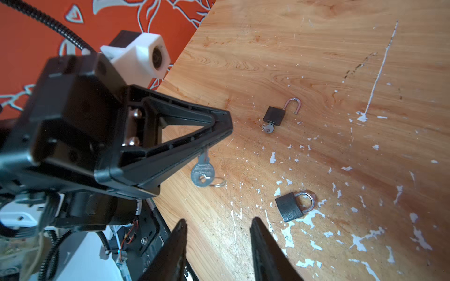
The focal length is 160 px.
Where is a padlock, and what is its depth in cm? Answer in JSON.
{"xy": [289, 210], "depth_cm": 22.6}
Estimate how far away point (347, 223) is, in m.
0.200
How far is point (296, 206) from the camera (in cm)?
22.3
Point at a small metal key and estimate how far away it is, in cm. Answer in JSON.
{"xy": [202, 174], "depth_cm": 10.8}
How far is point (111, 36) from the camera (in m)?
0.477
